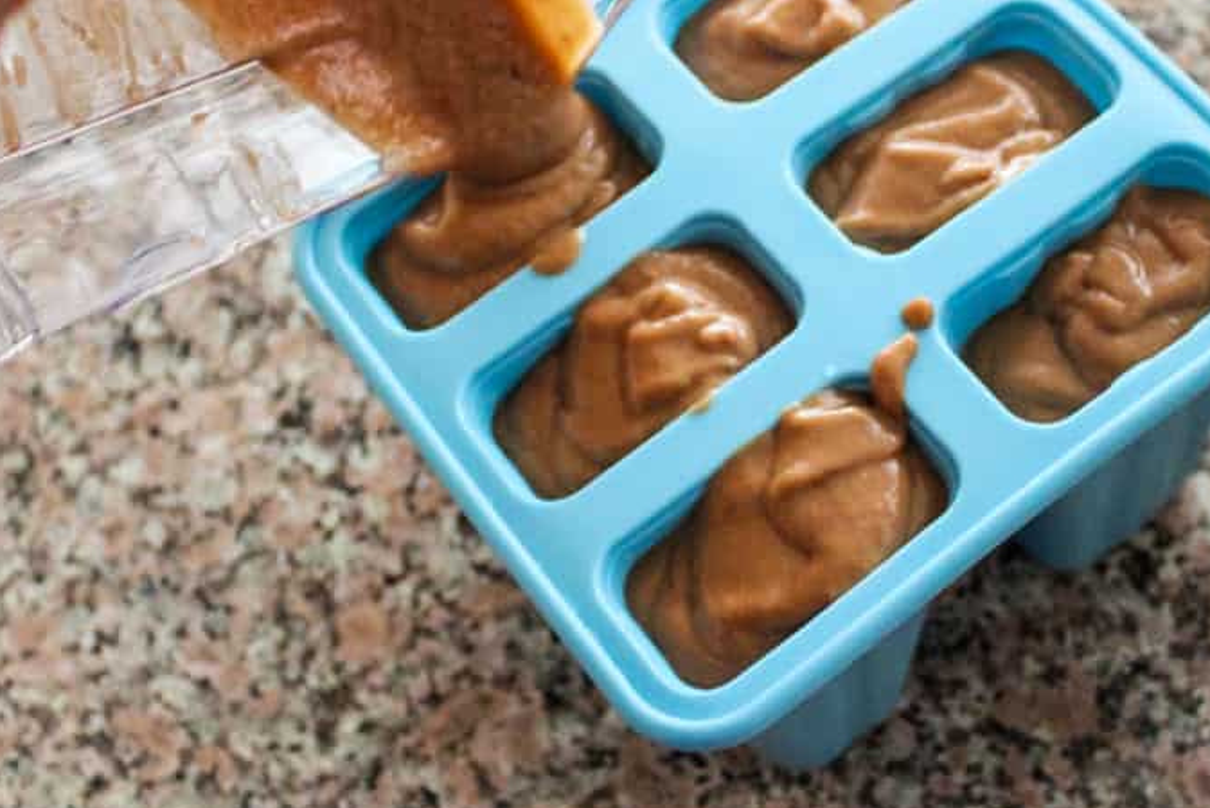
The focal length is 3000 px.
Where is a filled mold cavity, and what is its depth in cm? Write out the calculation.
Pixel: (786, 535)
Edge pixels: (657, 643), (916, 427)
Size in pixels = √((916 - 657)² + (643 - 427)²) = 337 px
Actual size ≈ 4.6 cm
Depth = focal length × actual size / size in pixels = 3000 × 4.6 / 337 = 40.9 cm
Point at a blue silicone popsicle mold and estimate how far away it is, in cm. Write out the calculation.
Pixel: (840, 306)
Edge pixels: (495, 538), (1185, 81)
Size in pixels = √((1185 - 495)² + (538 - 81)²) = 828 px
Actual size ≈ 11.7 cm
Depth = focal length × actual size / size in pixels = 3000 × 11.7 / 828 = 42.4 cm
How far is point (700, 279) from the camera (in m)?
0.431
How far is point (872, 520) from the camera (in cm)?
40.4
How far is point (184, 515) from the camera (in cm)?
46.5
